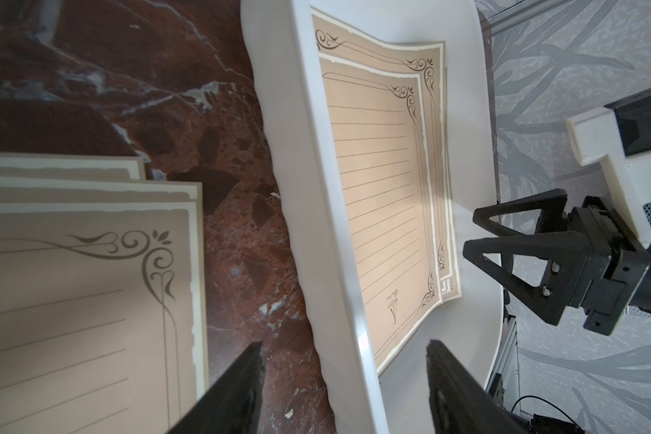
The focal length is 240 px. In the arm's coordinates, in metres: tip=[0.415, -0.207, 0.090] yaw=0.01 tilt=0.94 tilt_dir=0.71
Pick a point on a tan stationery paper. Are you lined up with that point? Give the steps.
Tan stationery paper: at (105, 351)
Spot straight below the gripper: (256, 312)
Error right in the image ≈ -0.065 m
Error up in the image ≈ -0.001 m
Image right, in the arm's axes = (cos(yaw), sin(yaw)) = (cos(0.01), sin(0.01)) = (1.000, 0.010)
Image up, in the arm's axes = (-sin(yaw), cos(yaw)) = (-0.010, 1.000)
Move = error right × image right + error up × image up = -0.065 × (1.000, 0.010) + (-0.001) × (-0.010, 1.000) = (-0.065, -0.002) m
New position = tip + move = (0.415, -0.207) + (-0.065, -0.002) = (0.350, -0.209) m
Length of the move = √((-0.065)² + (-0.002)²) = 0.065 m
Lined up (within 0.02 m)? 0.065 ≥ 0.02, so no
